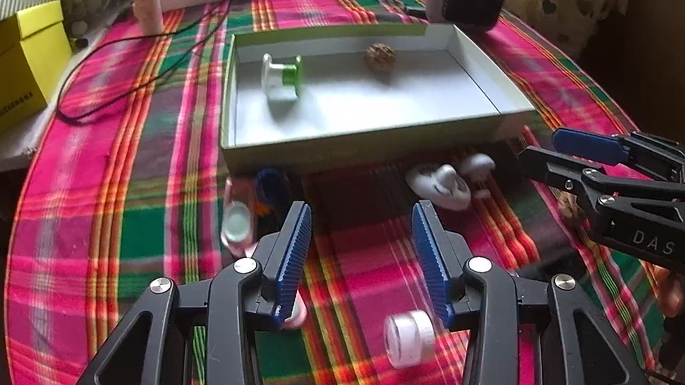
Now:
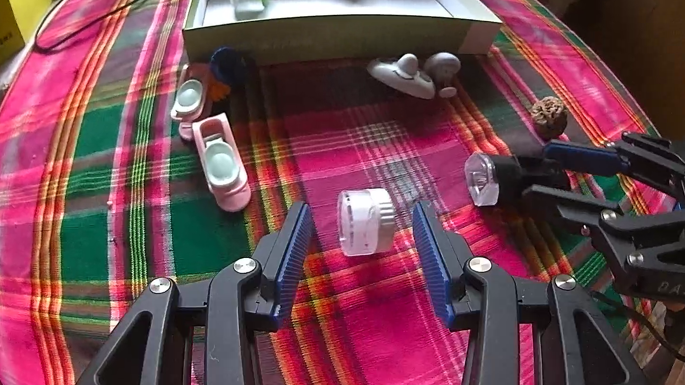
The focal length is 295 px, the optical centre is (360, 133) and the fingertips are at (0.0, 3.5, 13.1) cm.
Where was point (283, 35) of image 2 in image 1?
[323, 148]
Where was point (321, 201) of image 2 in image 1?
[369, 316]
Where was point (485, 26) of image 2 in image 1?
[517, 116]
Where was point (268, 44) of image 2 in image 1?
[308, 157]
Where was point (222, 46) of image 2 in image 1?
[264, 166]
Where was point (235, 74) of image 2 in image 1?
[279, 195]
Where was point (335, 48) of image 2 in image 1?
[373, 153]
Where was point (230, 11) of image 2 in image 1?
[262, 99]
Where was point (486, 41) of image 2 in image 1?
[517, 127]
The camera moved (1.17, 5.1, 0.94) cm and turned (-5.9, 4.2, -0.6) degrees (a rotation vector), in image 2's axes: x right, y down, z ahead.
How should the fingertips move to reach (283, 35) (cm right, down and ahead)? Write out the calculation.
Match in image 1: (323, 148)
Lens distortion: too large to triangulate
Estimated depth ≈ 16.8 cm
Right of the camera ≈ -4.7 cm
Down from the camera ≈ -6.0 cm
From the fingertips = (right, down, depth) - fingertips = (-4.7, -6.0, 16.8) - (0.0, 3.5, 13.1) = (-4.7, -9.5, 3.7) cm
Would the fingertips close on that exact spot? no
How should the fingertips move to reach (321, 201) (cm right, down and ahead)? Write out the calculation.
Match in image 1: (369, 316)
Lens distortion: too large to triangulate
Estimated depth ≈ 13.5 cm
Right of the camera = (x - centre x) × depth / focal length = (321 - 360) × 13.5 / 295 = -1.8 cm
Down from the camera = (y - centre y) × depth / focal length = (201 - 133) × 13.5 / 295 = 3.1 cm
From the fingertips = (right, down, depth) - fingertips = (-1.8, 3.1, 13.5) - (0.0, 3.5, 13.1) = (-1.8, -0.4, 0.4) cm
Would the fingertips close on that exact spot? maybe
